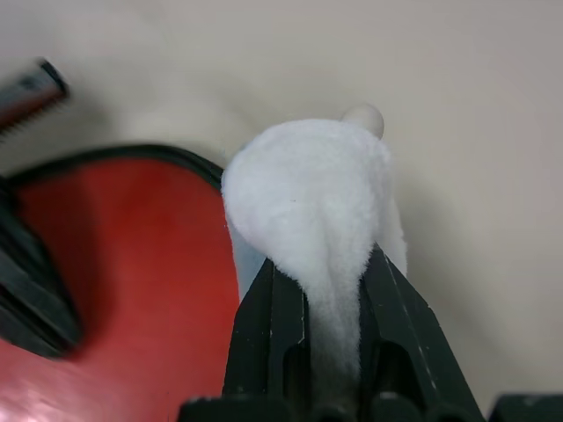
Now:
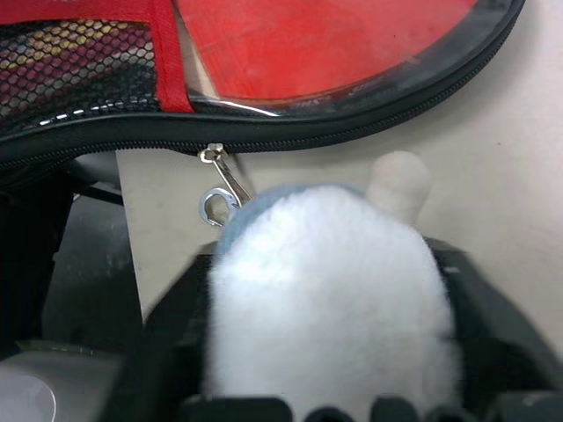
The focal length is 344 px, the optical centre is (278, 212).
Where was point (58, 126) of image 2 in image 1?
out of view
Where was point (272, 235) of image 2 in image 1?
moved
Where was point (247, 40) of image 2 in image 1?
out of view
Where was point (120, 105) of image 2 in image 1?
out of view
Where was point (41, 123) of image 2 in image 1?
out of view
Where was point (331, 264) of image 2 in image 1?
moved
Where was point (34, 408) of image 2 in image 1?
out of view
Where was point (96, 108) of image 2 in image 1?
out of view
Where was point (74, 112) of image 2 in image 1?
out of view
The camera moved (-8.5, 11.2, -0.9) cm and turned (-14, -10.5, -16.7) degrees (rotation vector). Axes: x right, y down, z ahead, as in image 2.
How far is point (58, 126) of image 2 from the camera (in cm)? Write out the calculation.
In image 1: out of view, so can't triangulate
Depth ≈ 13.7 cm
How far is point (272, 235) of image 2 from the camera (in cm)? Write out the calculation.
In image 1: it moved, so can't triangulate
Depth ≈ 7.0 cm
